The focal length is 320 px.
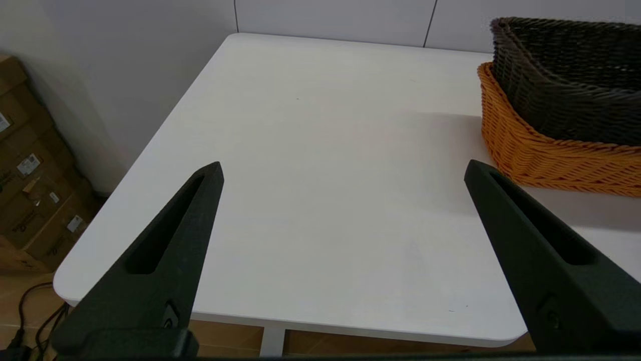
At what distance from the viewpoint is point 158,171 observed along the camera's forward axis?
1.241ft

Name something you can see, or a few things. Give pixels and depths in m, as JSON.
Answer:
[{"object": "orange-tan basket", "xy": [551, 155], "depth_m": 0.356}, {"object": "dark basket", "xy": [566, 65], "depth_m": 0.484}]

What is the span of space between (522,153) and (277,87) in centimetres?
36.7

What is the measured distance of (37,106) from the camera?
2.709 feet

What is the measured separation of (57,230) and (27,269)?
0.134m

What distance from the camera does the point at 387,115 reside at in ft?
1.638

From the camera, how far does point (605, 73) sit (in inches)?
19.27

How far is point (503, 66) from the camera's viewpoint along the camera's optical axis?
0.407m

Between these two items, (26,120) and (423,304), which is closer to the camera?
(423,304)

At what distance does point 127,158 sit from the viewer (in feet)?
3.111

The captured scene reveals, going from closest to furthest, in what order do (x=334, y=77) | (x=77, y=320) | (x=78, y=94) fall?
1. (x=77, y=320)
2. (x=334, y=77)
3. (x=78, y=94)

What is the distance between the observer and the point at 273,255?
31.2cm

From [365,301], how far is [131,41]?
0.742 metres

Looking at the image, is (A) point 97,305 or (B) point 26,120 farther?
(B) point 26,120

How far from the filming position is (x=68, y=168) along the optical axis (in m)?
0.943

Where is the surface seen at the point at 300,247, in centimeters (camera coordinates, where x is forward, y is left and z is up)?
(32.1, 2.5, -6.2)

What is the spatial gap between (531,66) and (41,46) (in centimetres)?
96.0

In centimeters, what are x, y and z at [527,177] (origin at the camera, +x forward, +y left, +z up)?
(39.5, -24.9, 0.9)
